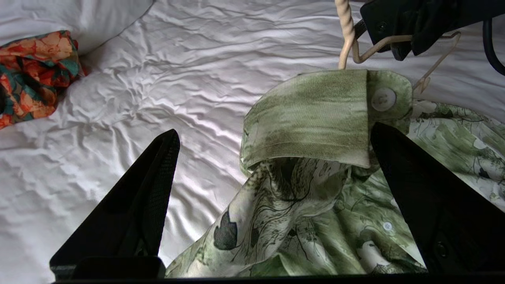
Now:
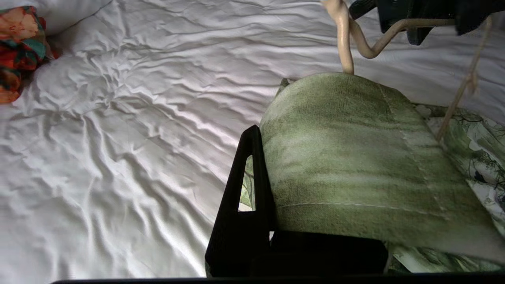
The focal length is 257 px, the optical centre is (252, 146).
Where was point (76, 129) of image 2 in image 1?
[106, 138]
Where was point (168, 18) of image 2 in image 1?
[186, 35]
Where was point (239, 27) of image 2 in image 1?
[252, 41]
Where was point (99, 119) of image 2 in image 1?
[126, 129]
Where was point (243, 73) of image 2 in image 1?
[257, 83]
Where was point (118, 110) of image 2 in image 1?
[143, 120]
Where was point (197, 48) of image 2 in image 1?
[213, 62]
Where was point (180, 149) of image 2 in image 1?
[201, 154]
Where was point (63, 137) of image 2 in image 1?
[95, 146]
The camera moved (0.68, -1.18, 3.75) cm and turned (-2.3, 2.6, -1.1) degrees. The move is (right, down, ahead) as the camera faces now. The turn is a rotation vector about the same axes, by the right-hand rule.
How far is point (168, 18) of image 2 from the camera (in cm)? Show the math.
Match in image 1: (186, 35)
Lens distortion: small
Without the rotation = (186, 35) rotated by (2.3, -2.6, 1.1) degrees = (174, 20)
Parallax in x = 174 − 168 = 6 px, too small to triangulate
Depth ≈ 68.0 cm
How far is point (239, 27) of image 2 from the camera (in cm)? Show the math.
Match in image 1: (252, 41)
Lens distortion: small
Without the rotation = (252, 41) rotated by (2.3, -2.6, 1.1) degrees = (242, 29)
Parallax in x = 242 − 239 = 3 px, too small to triangulate
Depth ≈ 62.0 cm
